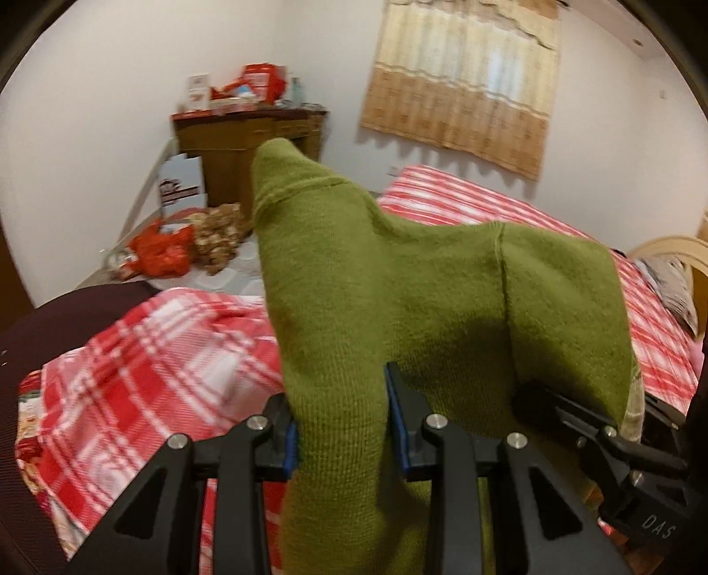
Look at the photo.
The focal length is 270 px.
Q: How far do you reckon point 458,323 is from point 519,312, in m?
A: 0.029 m
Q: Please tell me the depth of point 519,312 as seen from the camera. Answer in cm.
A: 10.1 cm
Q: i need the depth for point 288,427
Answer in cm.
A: 7.9 cm
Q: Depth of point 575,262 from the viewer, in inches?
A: 3.8 in
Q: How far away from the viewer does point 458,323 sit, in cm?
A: 11.1 cm
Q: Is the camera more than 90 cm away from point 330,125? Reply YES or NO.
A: YES
